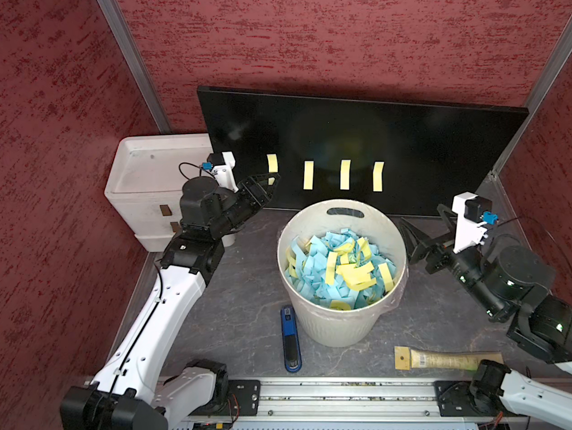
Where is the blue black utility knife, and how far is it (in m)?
(289, 325), 0.830 m
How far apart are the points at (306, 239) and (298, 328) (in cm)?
24.1
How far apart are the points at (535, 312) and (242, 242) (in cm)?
79.2
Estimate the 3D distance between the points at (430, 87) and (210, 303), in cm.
90.8
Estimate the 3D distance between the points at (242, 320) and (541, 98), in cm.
110.2
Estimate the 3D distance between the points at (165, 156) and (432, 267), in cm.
75.6
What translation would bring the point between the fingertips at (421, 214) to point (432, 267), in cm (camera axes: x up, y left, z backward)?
-8.3, 0.2, 7.0
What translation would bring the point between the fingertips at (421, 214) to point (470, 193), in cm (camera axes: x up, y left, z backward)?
3.9, -4.9, 9.5
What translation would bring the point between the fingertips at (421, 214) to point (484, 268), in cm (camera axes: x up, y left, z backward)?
-7.7, -6.7, 10.4
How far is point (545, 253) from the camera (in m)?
1.00
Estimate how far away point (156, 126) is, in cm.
109.7
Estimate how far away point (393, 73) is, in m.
0.98
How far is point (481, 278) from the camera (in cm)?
49.9
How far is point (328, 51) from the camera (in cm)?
92.2
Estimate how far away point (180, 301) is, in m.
0.48
